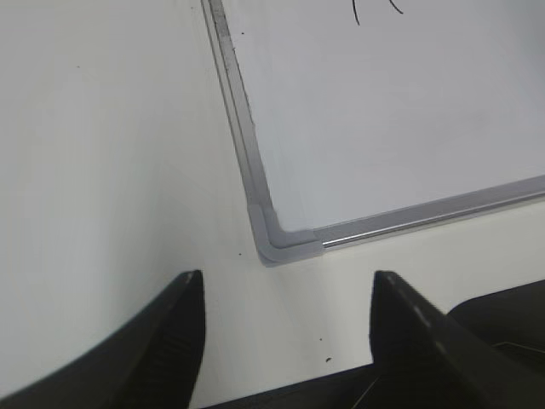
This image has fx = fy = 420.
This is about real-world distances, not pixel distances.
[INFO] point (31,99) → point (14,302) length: 17.8cm
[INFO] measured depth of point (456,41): 36.9cm
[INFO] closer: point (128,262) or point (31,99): point (128,262)
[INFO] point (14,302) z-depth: 32.1cm
